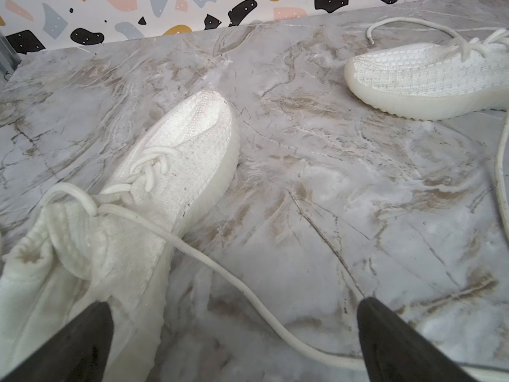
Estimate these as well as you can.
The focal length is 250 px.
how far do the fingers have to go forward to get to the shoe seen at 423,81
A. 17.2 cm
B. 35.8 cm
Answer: A.
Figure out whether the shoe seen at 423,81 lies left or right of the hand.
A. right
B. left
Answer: A.
